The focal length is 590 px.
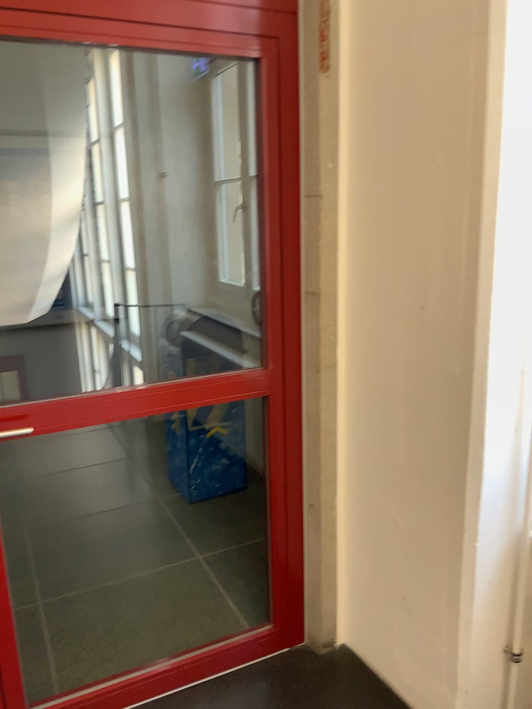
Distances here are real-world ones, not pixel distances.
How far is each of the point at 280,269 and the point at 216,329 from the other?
1.44 meters

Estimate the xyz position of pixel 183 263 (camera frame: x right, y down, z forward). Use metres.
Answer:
(-0.61, -0.62, 4.35)

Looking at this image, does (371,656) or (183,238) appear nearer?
(371,656)

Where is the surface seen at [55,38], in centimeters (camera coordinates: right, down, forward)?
(-53, -78, 150)

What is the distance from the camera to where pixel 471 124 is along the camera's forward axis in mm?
1435

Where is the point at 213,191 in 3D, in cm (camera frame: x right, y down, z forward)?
(-36, -109, 414)

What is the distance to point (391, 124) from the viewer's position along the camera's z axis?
168 centimetres

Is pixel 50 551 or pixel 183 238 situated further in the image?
pixel 183 238

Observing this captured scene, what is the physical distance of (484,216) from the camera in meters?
1.43

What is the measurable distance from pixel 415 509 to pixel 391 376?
414 millimetres

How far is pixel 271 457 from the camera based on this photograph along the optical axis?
6.71 ft

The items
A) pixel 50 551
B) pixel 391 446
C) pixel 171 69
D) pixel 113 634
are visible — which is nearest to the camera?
pixel 391 446

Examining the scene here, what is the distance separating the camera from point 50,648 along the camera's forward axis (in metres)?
2.22

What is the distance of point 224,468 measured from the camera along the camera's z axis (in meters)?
3.42

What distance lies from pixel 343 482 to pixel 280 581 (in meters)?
0.45

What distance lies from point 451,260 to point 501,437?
1.59ft

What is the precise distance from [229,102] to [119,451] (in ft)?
7.93

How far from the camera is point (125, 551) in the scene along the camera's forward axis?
2.87 m

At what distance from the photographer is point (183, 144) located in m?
4.16

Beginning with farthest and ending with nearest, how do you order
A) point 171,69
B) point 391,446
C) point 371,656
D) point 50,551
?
point 171,69 → point 50,551 → point 371,656 → point 391,446

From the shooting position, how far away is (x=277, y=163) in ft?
5.95

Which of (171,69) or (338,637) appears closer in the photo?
(338,637)

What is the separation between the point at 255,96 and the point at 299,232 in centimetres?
178
